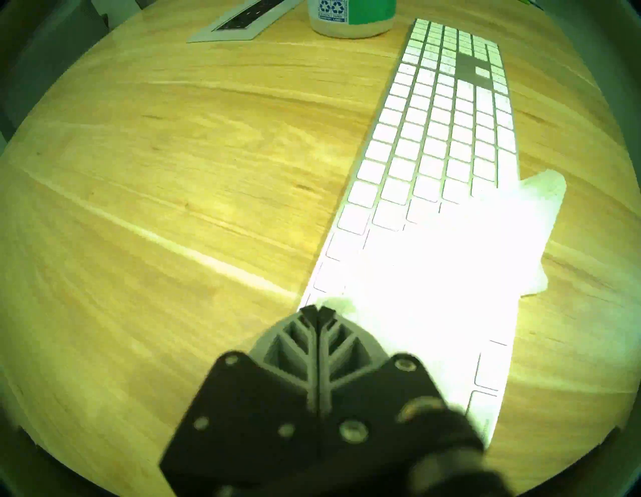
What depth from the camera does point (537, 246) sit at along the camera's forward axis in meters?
0.134

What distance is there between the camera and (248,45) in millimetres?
264

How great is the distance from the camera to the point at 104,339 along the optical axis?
13.3 centimetres

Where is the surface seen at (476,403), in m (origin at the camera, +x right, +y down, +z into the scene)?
(0.080, 0.079, 0.107)

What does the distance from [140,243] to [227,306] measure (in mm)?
85

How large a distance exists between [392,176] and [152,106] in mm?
260

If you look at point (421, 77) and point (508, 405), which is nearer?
point (508, 405)

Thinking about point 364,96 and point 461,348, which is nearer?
point 461,348

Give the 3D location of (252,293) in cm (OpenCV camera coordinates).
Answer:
(-3.8, 2.7, 13.9)

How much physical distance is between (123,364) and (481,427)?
202mm

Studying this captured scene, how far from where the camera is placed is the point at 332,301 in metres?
0.131

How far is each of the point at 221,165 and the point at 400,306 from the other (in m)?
0.161

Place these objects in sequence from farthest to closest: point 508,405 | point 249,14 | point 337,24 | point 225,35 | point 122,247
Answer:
1. point 249,14
2. point 225,35
3. point 337,24
4. point 122,247
5. point 508,405

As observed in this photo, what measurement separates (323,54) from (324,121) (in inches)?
4.43

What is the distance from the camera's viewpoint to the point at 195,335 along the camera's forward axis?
5.18 inches

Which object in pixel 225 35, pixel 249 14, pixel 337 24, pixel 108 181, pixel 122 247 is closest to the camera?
pixel 122 247

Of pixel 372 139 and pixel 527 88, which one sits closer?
pixel 372 139

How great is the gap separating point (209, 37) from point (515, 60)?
0.410 meters

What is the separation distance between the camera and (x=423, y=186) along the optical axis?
0.155 m

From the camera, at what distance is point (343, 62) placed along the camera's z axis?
229 millimetres

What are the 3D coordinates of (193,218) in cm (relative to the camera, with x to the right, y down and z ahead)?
(-8.7, -1.9, 16.3)

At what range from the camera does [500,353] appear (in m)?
0.115

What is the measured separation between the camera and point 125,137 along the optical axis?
21.1 cm
